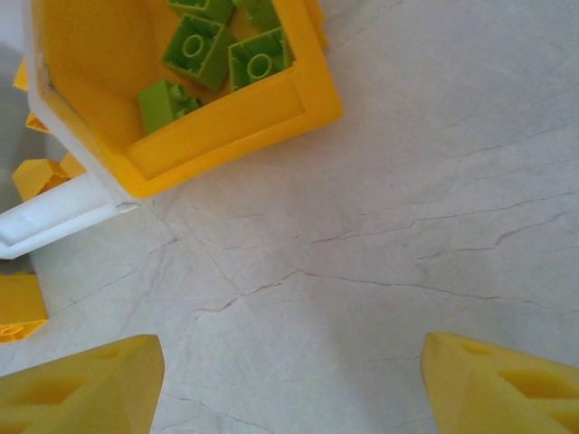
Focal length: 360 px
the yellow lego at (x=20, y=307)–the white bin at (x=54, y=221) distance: 8.5 cm
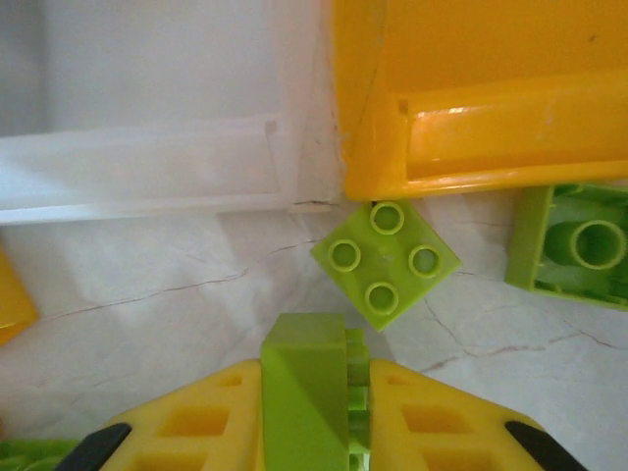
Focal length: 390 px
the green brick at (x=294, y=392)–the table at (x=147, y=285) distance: 8.6 cm
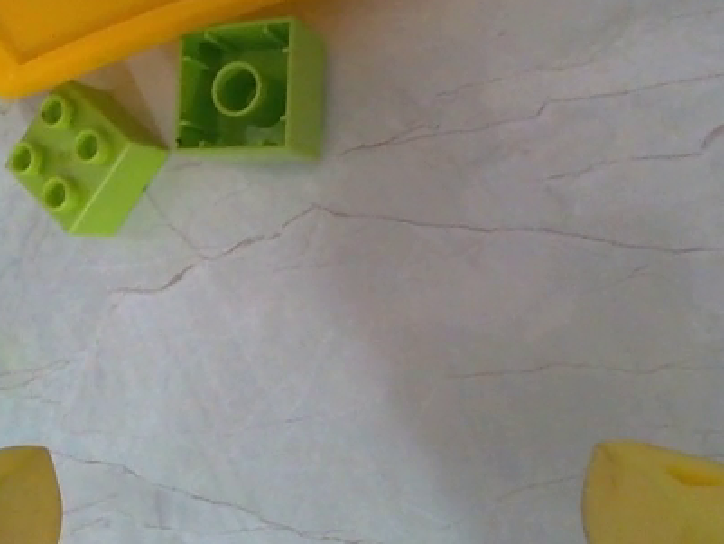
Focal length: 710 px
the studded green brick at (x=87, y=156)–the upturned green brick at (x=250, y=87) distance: 4.8 cm
